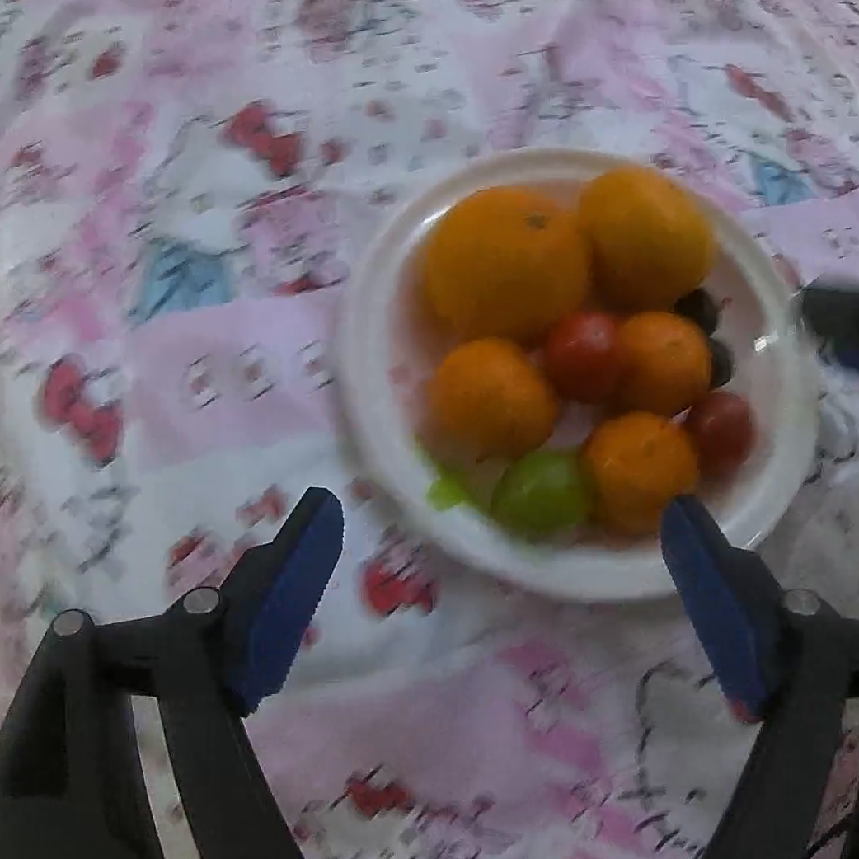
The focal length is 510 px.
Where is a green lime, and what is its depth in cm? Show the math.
Location: (545, 490)
Endpoints: (492, 516), (586, 477)
Apparent span = sqrt((586 - 492)^2 + (516 - 477)^2) = 102 px
Actual span ≈ 3.3 cm
Distance from the camera = focal length * actual span / apparent span = 510 * 3.3 / 102 = 16.5 cm
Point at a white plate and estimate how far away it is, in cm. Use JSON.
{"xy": [774, 505], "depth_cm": 16.7}
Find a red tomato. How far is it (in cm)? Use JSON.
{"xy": [722, 424], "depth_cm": 17.9}
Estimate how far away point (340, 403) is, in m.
0.18
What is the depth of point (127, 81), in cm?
21.3
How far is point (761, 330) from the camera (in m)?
0.21
